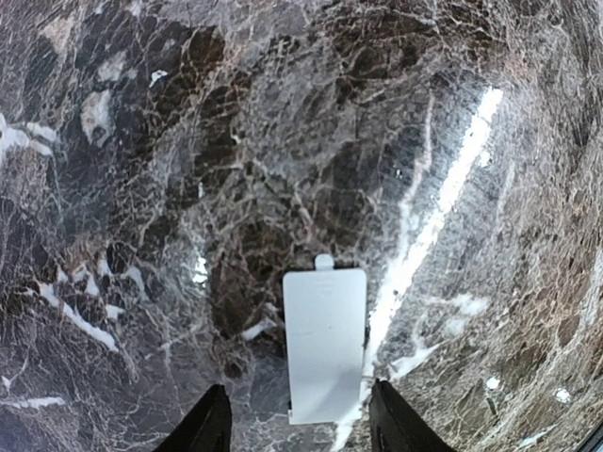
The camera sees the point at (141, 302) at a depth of 0.095 m.
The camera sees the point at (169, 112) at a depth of 0.082 m.
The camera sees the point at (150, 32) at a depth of 0.076 m.
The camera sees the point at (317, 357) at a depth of 0.097 m.
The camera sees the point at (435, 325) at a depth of 0.099 m.
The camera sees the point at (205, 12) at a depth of 0.075 m.
